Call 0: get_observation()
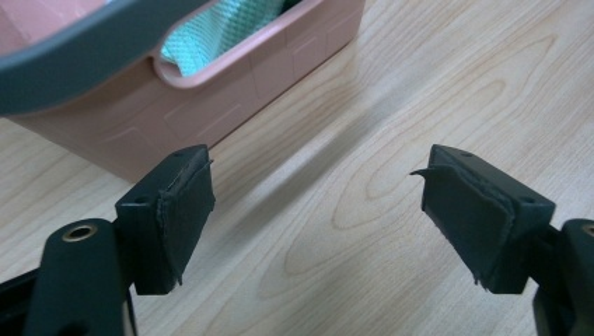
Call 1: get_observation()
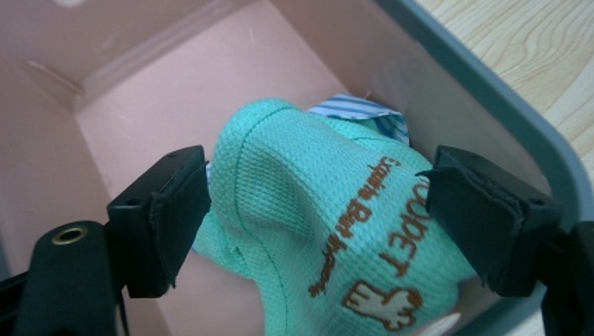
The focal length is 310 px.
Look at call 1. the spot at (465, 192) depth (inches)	3
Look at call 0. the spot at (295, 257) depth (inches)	5
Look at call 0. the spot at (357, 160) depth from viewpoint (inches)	6
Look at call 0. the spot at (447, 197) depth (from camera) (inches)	4
